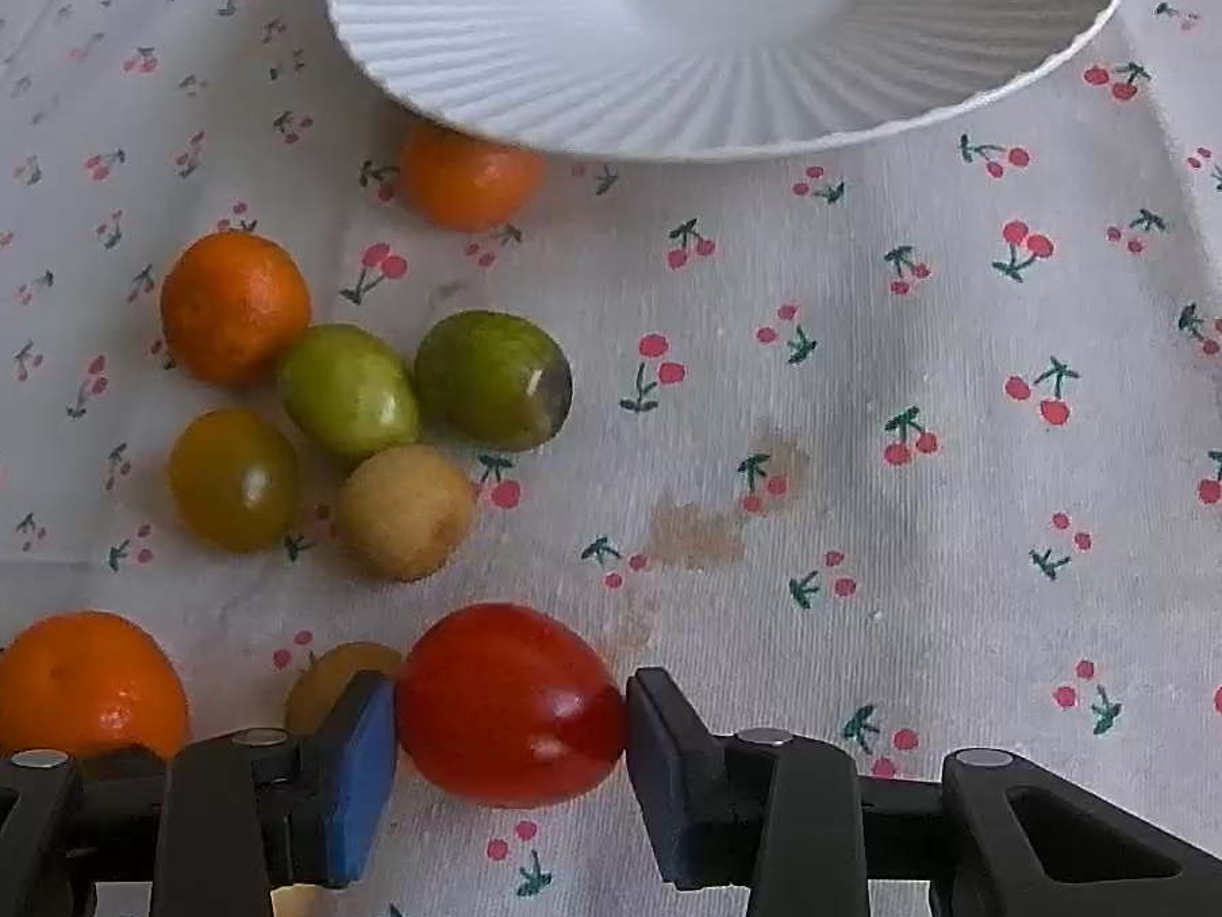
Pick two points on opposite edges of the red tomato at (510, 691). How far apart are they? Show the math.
True size ≈ 2.9 cm
Edge pixels: (510, 603), (510, 809)
Size in pixels = 809 - 603 = 206 px
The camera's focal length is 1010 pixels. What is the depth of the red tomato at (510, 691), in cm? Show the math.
Distance from the camera = focal length · true size / size in pixels = 1010 · 2.9 / 206 = 14.2 cm
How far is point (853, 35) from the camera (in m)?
0.225
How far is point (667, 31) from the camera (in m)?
0.253
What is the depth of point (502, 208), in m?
0.235
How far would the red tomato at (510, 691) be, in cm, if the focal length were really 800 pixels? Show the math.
Distance from the camera = focal length · true size / size in pixels = 800 · 2.9 / 206 = 11.3 cm
